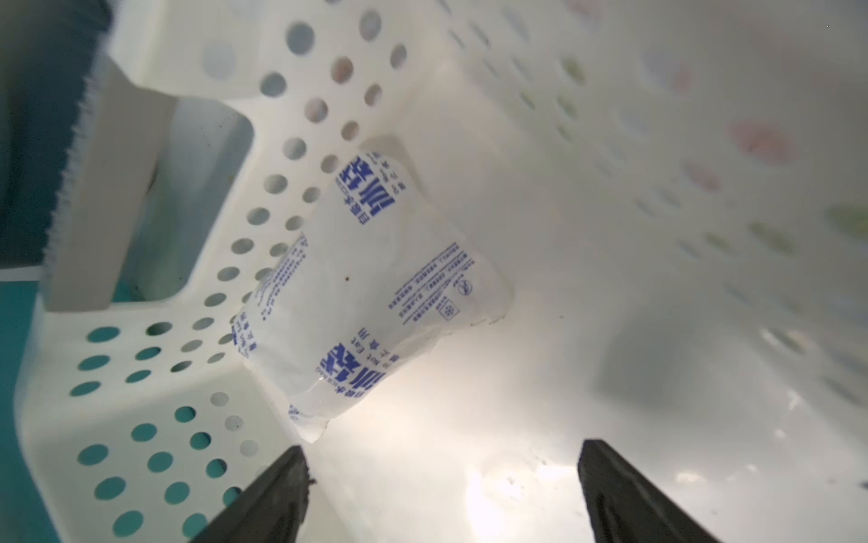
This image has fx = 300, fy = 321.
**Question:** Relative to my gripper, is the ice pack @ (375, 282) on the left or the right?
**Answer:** Left.

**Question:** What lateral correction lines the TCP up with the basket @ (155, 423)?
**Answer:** Left by 12.7 cm.

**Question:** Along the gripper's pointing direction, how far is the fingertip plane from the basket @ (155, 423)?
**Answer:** About 3.1 cm.

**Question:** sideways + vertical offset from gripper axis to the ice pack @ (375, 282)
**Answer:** Left by 2.3 cm, up by 3.9 cm.

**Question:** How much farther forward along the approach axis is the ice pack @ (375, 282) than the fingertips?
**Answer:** About 3.5 cm.

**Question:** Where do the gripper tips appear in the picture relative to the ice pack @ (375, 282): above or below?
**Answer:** Below.

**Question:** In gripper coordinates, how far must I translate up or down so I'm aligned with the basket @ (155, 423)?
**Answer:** Down by 2.6 cm.

